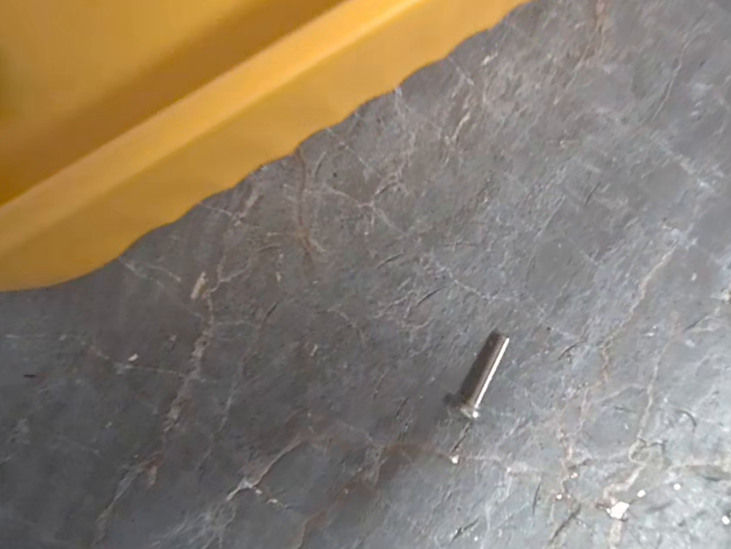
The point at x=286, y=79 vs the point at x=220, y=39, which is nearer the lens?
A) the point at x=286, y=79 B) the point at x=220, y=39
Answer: A
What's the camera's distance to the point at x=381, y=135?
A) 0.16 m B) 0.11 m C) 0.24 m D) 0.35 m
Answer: A
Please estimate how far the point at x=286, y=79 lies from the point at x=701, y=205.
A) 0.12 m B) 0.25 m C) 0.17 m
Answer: A
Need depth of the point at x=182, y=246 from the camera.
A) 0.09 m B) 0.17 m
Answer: B
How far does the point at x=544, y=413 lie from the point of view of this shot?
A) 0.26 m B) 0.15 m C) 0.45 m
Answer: B
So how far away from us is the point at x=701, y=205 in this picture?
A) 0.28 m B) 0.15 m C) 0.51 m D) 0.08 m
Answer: B
